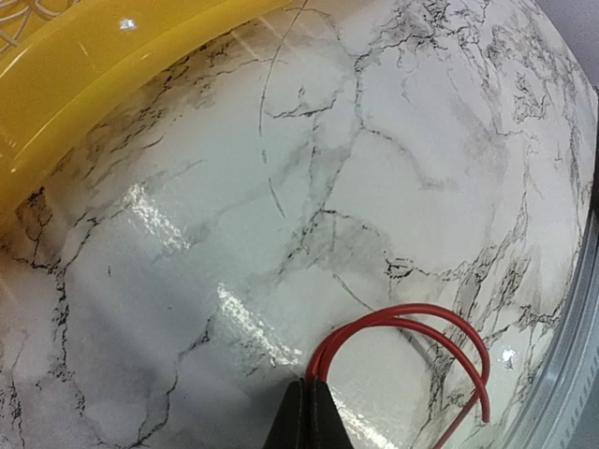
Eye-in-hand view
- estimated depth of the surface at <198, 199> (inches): 3.8
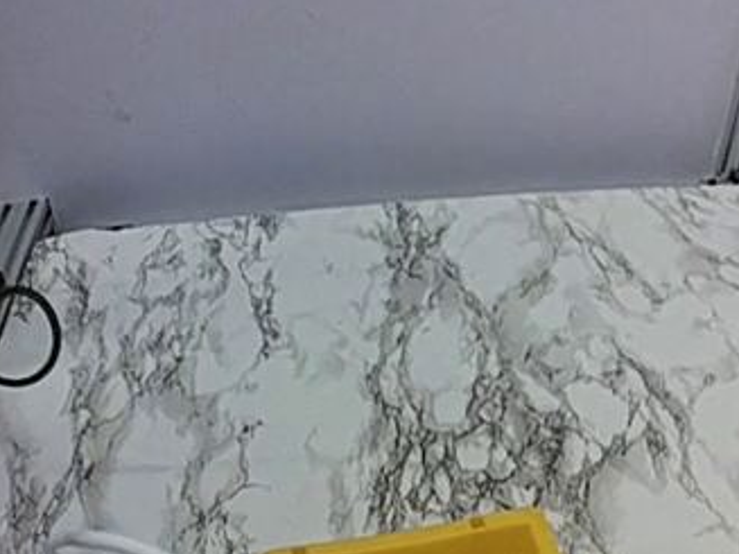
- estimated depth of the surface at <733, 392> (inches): 20.6
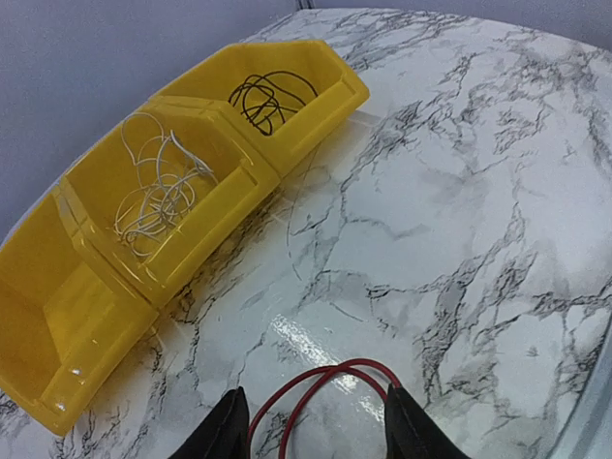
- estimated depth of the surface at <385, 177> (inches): 9.3
